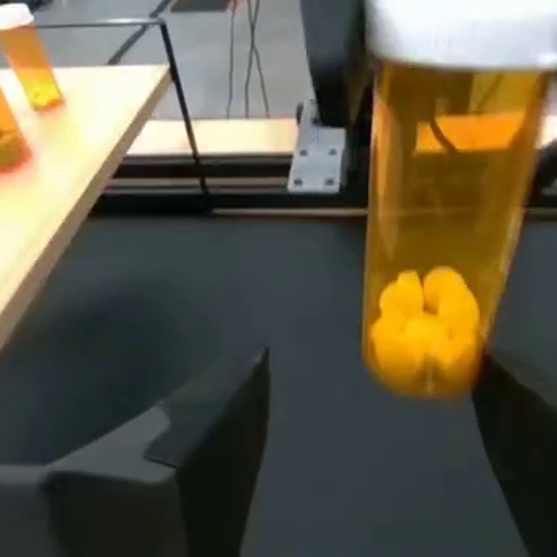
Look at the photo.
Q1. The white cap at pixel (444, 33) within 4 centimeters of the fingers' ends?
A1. no

